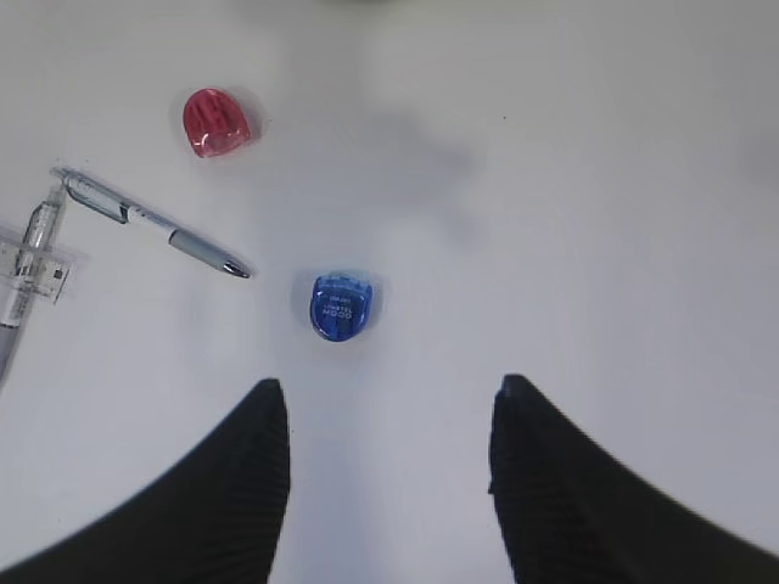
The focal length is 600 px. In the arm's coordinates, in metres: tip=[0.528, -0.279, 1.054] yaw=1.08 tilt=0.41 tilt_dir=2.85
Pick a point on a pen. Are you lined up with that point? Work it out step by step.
Pen: pixel (85, 189)
Spot straight below the gripper: (414, 296)
Error right in the picture ≈ -0.215 m
Error up in the picture ≈ 0.072 m
Picture right, in the arm's axes = (cos(yaw), sin(yaw)) = (cos(1.08), sin(1.08)) = (0.471, 0.882)
Picture up, in the arm's axes = (-sin(yaw), cos(yaw)) = (-0.882, 0.471)
Move = error right * picture right + error up * picture up = -0.215 * (0.471, 0.882) + 0.072 * (-0.882, 0.471) = (-0.165, -0.156) m
Goal = tip + move = (0.528, -0.279) + (-0.165, -0.156) = (0.363, -0.435) m
Distance to move = sqrt((-0.165)^2 + (-0.156)^2) = 0.227 m
Lined up (within 0.02 m)? 0.227 >= 0.02, so no
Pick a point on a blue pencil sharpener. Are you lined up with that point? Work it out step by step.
Blue pencil sharpener: pixel (342, 297)
Spot straight below the gripper: (414, 296)
Error right in the picture ≈ -0.045 m
Error up in the picture ≈ 0.001 m
Picture right, in the arm's axes = (cos(yaw), sin(yaw)) = (cos(1.08), sin(1.08)) = (0.471, 0.882)
Picture up, in the arm's axes = (-sin(yaw), cos(yaw)) = (-0.882, 0.471)
Move = error right * picture right + error up * picture up = -0.045 * (0.471, 0.882) + 0.001 * (-0.882, 0.471) = (-0.022, -0.039) m
Goal = tip + move = (0.528, -0.279) + (-0.022, -0.039) = (0.506, -0.318) m
Distance to move = sqrt((-0.022)^2 + (-0.039)^2) = 0.045 m
Lined up (within 0.02 m)? 0.045 >= 0.02, so no
